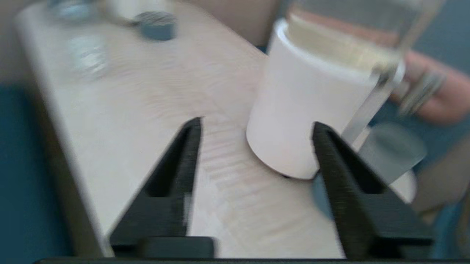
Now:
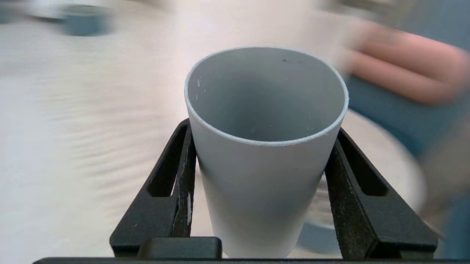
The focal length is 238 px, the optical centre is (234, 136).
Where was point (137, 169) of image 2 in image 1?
[224, 157]
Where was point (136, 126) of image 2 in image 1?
[216, 125]
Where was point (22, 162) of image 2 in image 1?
[151, 144]
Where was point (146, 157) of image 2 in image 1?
[228, 149]
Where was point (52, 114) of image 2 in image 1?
[156, 110]
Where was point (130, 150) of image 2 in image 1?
[217, 143]
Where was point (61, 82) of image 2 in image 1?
[153, 83]
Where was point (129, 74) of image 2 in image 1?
[200, 80]
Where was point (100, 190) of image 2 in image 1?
[205, 168]
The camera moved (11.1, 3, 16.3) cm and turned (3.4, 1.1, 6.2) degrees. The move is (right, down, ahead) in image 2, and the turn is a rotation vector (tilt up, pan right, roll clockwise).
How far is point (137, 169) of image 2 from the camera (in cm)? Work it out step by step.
In image 1: (224, 157)
Lens distortion: small
Without the rotation = (224, 157) rotated by (-3.4, -1.1, -6.2) degrees = (222, 173)
Disparity in x = 222 − 137 = 85 px
Pixels from centre = 222 − 234 = -12 px
Depth = (focal length × move right − pixels from centre × move ahead) / disparity = (238 × 11.1 − (-12) × 16.3) / 85 = (2641.8 − (-195.6)) / 85 = 2837.4 / 85 = 33.4 cm
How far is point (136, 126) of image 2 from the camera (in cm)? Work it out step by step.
In image 1: (216, 125)
Lens distortion: small
Without the rotation = (216, 125) rotated by (-3.4, -1.1, -6.2) degrees = (211, 141)
Disparity in x = 211 − 136 = 75 px
Pixels from centre = 211 − 234 = -23 px
Depth = (focal length × move right − pixels from centre × move ahead) / disparity = (238 × 11.1 − (-23) × 16.3) / 75 = (2641.8 − (-374.9)) / 75 = 3016.7 / 75 = 40.2 cm
